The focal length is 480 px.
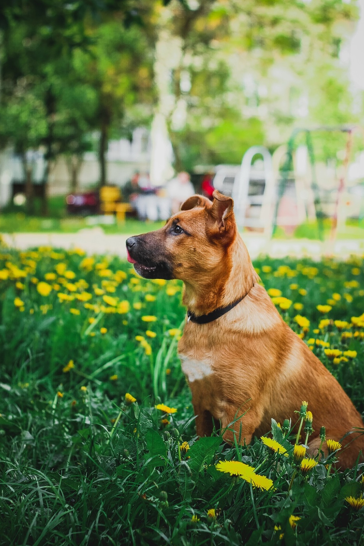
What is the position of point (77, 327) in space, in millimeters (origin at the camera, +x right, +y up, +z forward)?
(-715, -378, 3262)

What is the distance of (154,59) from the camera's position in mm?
19646

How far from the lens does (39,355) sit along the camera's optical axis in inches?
120

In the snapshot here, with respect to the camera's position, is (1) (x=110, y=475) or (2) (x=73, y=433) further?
(2) (x=73, y=433)

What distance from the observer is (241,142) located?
29.0 meters

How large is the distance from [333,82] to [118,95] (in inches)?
399

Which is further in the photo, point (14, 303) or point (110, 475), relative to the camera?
point (14, 303)

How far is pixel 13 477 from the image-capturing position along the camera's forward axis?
186 centimetres

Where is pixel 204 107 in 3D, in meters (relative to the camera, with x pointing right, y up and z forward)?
(1.17, 8.55, 24.63)

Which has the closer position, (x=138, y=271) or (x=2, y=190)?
(x=138, y=271)

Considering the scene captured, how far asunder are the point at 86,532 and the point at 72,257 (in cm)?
448

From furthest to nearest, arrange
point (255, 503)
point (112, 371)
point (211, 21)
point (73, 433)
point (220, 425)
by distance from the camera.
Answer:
point (211, 21) → point (112, 371) → point (73, 433) → point (220, 425) → point (255, 503)

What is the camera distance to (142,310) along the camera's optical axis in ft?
12.2

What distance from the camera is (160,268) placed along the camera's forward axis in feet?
7.15

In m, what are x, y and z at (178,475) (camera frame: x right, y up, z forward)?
(-0.01, -0.69, 1.62)

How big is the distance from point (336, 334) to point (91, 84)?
1894 cm

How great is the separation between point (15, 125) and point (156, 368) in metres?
14.3

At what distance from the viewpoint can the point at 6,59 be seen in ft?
55.1

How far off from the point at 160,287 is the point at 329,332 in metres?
1.65

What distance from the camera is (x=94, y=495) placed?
1.59 m

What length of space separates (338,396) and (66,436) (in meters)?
1.30

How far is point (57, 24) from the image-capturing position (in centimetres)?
562

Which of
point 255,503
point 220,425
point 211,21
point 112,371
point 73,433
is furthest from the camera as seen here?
point 211,21
